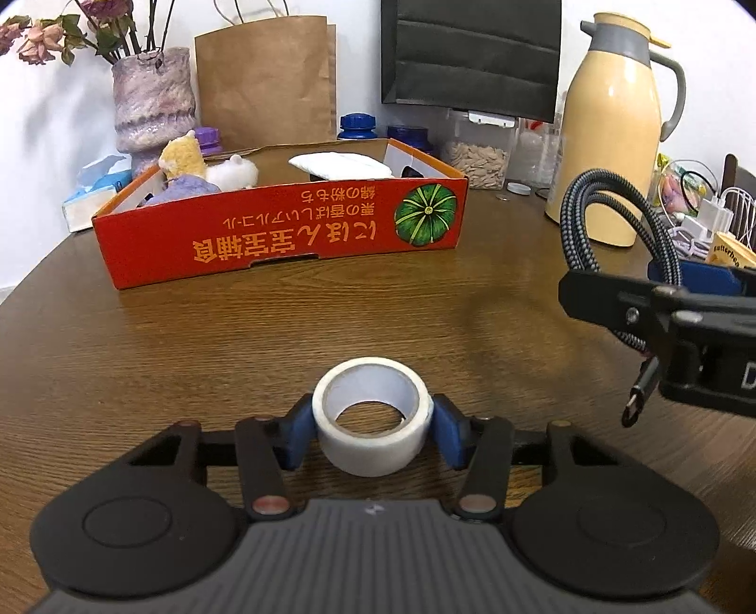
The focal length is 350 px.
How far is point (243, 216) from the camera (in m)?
0.25
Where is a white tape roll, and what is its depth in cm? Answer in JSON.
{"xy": [358, 380], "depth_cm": 15.9}
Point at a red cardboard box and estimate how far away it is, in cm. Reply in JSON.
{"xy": [289, 216], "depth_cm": 26.1}
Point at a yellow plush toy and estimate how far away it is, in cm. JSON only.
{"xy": [182, 156], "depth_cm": 34.4}
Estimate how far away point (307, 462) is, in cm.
14.5
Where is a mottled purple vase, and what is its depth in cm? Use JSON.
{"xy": [153, 94], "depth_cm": 33.3}
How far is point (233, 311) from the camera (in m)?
0.23
